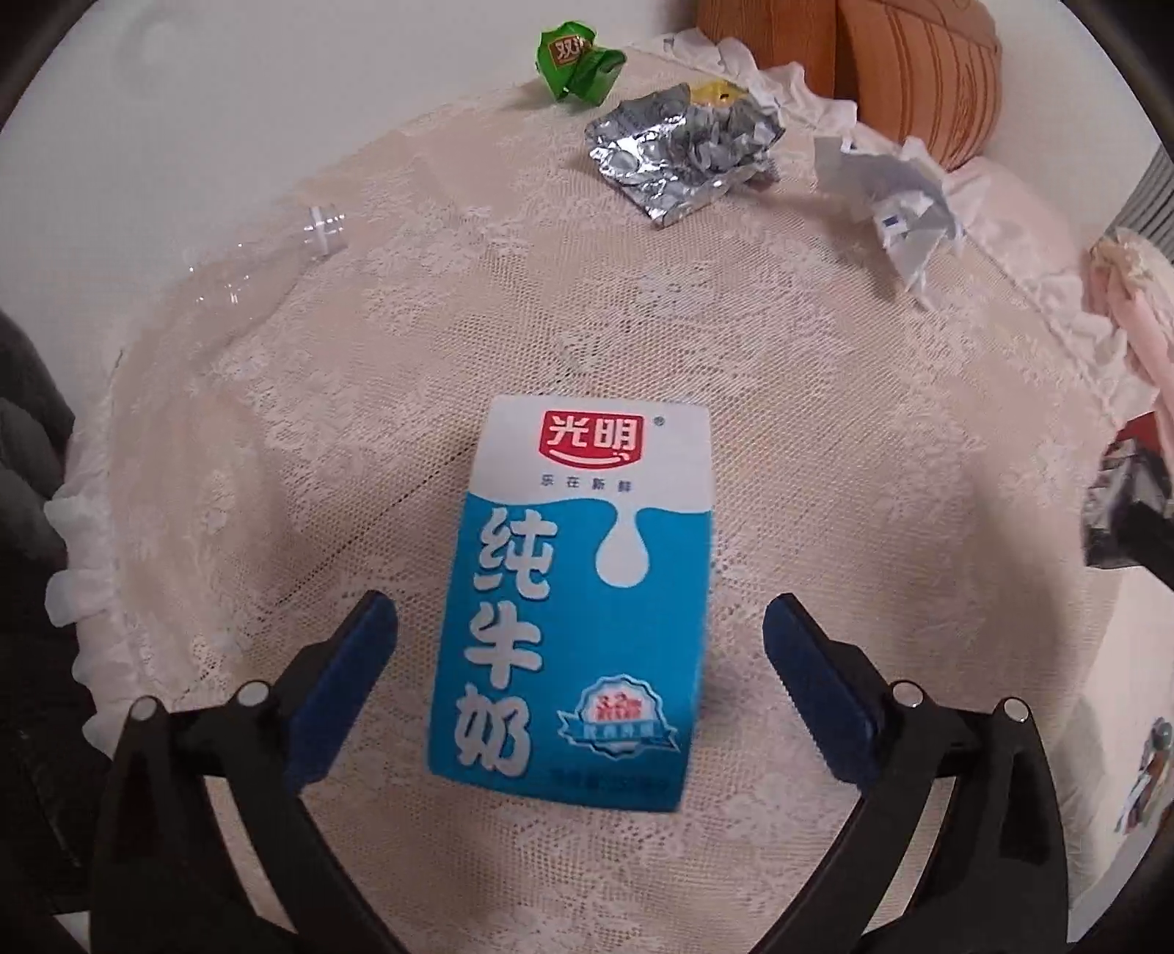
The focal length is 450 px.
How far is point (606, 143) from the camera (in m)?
0.20
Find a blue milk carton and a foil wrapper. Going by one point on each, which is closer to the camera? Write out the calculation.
Blue milk carton: at (572, 641), depth ≈ 9.8 cm
Foil wrapper: at (674, 153), depth ≈ 19.8 cm
Depths: 9.8 < 19.8
Closer to the camera: blue milk carton
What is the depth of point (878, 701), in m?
0.06
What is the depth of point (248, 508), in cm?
16.4
